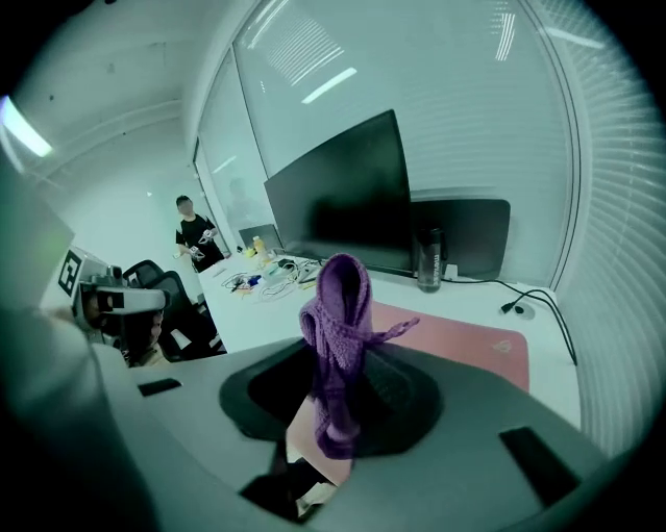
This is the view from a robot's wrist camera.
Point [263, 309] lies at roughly 59.6 cm from the camera.
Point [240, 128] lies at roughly 75.2 cm from the camera.
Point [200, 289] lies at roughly 237.6 cm from the camera.
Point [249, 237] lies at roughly 136.9 cm from the camera.
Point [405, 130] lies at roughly 34.8 cm from the camera.
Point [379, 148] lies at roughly 26.6 cm from the camera.
